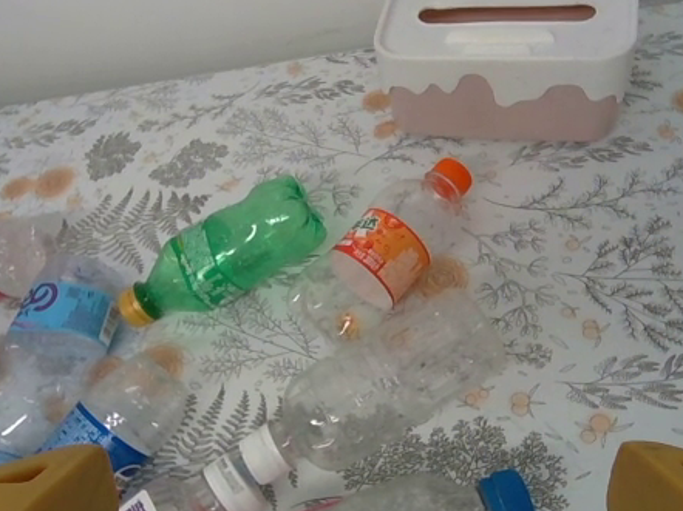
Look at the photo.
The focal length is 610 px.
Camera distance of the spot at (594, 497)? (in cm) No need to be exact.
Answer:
34
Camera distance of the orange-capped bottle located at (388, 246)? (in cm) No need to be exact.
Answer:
39
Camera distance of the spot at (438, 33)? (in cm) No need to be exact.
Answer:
46
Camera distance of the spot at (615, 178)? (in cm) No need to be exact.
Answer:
45
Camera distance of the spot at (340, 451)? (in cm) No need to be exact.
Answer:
35
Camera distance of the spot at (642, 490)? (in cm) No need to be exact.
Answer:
8
